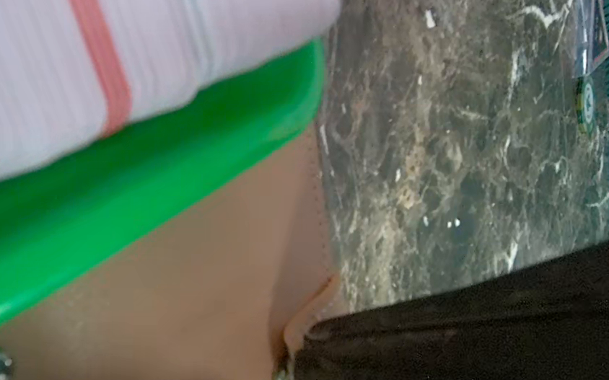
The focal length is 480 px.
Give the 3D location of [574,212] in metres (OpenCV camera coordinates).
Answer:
(0.181, 0.016, 0.363)

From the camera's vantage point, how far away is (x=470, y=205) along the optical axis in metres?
0.226

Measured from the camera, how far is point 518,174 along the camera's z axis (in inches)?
10.85

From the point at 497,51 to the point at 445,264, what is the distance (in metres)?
0.107

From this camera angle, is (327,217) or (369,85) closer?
(327,217)

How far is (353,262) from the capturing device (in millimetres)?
154

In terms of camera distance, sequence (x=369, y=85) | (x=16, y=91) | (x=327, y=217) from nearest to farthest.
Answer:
(x=16, y=91), (x=327, y=217), (x=369, y=85)

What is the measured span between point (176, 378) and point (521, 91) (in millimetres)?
247

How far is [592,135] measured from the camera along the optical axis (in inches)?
15.87

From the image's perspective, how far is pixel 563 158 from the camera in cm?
34.2

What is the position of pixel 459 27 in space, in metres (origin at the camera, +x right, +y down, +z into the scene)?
(0.062, -0.063, 0.218)

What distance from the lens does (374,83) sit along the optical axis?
0.166m

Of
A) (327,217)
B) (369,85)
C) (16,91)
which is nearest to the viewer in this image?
(16,91)

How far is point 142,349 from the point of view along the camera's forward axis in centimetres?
8.2

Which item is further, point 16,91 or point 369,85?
point 369,85

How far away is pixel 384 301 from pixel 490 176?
0.345 ft

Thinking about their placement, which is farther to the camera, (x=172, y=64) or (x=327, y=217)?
(x=327, y=217)

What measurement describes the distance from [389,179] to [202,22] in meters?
0.127

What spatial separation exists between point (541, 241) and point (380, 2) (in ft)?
0.646

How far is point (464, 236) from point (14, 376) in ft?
0.624

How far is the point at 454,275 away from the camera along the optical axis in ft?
0.702

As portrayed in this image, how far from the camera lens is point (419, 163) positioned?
0.191m

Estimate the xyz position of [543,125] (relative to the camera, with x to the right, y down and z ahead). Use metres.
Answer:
(0.135, -0.034, 0.308)
